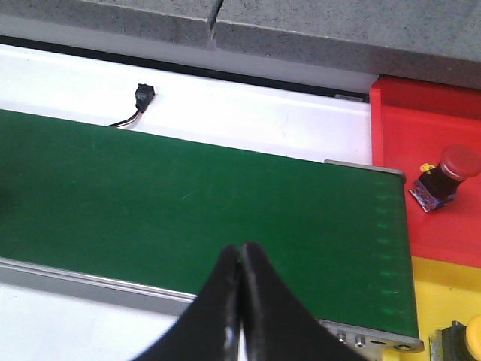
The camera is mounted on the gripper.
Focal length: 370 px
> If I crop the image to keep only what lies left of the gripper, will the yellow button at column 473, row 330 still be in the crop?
no
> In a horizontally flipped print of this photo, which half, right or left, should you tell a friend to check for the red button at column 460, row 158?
left
